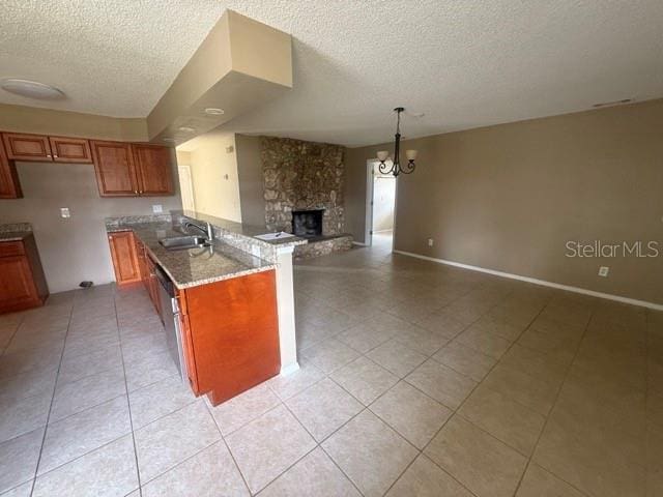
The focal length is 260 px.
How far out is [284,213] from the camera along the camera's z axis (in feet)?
17.4

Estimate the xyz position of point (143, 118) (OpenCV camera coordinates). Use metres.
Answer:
(-2.51, -1.73, 3.49)

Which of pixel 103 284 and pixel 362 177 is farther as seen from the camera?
pixel 362 177

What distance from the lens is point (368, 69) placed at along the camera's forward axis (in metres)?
2.09

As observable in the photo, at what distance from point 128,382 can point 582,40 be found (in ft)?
12.8

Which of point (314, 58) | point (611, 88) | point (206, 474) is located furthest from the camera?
point (611, 88)

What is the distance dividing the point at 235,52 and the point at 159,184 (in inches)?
124

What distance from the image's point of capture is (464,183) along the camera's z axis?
4336mm

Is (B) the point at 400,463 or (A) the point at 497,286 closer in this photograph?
(B) the point at 400,463

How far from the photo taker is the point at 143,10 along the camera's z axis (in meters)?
1.40

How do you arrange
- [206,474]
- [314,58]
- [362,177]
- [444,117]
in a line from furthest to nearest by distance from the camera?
[362,177] > [444,117] > [314,58] > [206,474]

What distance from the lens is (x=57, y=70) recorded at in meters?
2.08

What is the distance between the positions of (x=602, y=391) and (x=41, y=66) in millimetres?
4731

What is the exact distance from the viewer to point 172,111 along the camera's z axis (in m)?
2.44

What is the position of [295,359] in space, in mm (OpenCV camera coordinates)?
(-282, 878, 2064)

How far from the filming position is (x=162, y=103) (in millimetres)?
2762

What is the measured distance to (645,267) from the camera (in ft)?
9.88

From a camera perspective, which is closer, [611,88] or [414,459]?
[414,459]

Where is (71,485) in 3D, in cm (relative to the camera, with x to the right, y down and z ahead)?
(-124, 113, 125)

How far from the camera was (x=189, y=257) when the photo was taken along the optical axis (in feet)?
6.71

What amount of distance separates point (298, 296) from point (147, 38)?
107 inches

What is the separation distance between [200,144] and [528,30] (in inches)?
222

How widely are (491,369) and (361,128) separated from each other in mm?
3618
